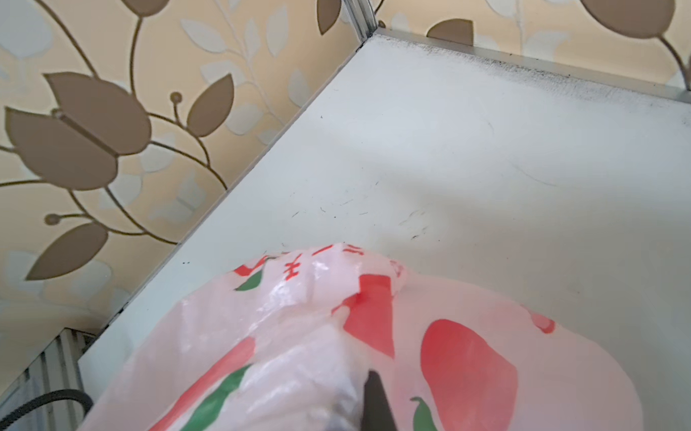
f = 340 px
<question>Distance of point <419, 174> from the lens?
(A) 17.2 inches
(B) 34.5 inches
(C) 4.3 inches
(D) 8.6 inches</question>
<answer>A</answer>
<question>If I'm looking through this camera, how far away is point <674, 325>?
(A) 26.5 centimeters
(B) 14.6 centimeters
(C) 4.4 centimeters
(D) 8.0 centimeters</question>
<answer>A</answer>
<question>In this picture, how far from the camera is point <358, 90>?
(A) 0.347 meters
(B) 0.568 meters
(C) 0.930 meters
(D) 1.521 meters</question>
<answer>B</answer>
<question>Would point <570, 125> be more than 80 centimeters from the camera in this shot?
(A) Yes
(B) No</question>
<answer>B</answer>
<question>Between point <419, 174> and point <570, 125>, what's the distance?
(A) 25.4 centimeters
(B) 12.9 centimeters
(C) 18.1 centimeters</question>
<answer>C</answer>
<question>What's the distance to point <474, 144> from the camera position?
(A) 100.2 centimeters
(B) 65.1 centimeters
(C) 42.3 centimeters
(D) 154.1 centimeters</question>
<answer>C</answer>
